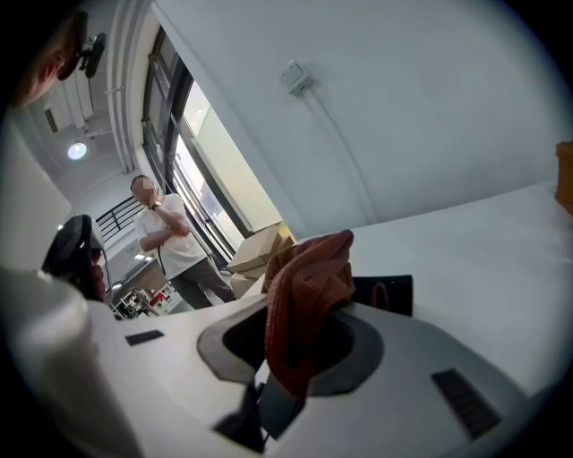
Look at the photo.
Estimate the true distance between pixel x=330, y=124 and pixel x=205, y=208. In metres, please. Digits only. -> 1.976
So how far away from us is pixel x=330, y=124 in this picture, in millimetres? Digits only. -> 333
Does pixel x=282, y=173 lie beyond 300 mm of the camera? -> Yes.
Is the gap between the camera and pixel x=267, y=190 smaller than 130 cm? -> Yes.
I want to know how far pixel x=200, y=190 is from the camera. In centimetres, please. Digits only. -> 157.1
